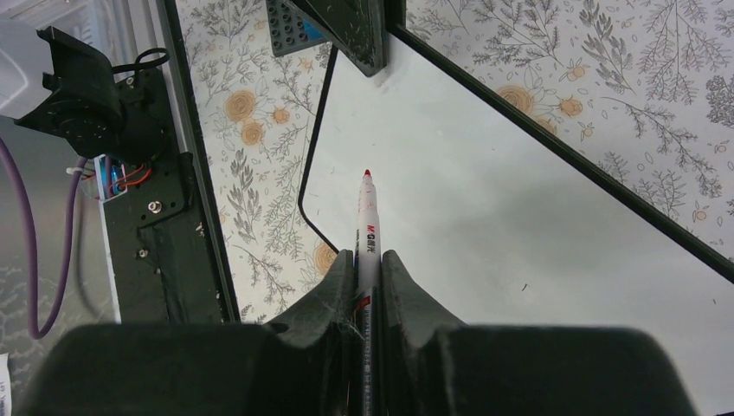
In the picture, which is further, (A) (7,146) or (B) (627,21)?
(A) (7,146)

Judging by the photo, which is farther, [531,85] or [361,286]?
[531,85]

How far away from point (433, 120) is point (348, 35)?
0.066m

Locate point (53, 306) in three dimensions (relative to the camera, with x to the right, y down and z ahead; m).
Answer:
(-0.376, 0.111, 0.438)

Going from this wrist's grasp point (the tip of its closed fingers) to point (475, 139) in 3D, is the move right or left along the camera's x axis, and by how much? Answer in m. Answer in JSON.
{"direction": "right", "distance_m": 0.058}

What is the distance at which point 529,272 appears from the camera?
224mm

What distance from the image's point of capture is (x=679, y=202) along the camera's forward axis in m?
0.328

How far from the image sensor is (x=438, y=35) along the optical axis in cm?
40.7

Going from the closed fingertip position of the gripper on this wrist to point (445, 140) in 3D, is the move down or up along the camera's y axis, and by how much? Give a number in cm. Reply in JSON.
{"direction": "up", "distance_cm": 6.0}

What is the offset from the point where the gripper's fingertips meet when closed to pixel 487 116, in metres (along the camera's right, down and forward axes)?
(0.061, -0.068, 0.044)

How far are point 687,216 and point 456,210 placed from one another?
23.9 centimetres

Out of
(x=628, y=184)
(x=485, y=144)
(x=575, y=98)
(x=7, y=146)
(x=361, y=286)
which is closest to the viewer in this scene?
(x=361, y=286)

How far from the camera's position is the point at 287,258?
0.392 metres

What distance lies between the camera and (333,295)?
9.5 cm

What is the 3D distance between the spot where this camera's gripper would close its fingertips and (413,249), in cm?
13.7

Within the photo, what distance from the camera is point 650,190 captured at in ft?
1.098

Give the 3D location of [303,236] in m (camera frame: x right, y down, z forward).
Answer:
(-0.071, 0.025, 0.394)

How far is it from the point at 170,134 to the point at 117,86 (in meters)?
0.114

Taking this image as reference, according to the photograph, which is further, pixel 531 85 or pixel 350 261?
pixel 531 85

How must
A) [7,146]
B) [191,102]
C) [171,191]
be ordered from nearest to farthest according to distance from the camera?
[171,191]
[191,102]
[7,146]

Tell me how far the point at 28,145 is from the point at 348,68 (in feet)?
1.681

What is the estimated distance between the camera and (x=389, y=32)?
21.3 centimetres

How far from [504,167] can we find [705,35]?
0.318 metres

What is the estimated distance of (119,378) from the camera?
0.030 m

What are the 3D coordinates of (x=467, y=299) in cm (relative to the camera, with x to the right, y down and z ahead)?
(7.0, 6.3, 26.9)

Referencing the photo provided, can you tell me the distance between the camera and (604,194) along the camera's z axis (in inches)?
6.90

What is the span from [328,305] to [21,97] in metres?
0.360
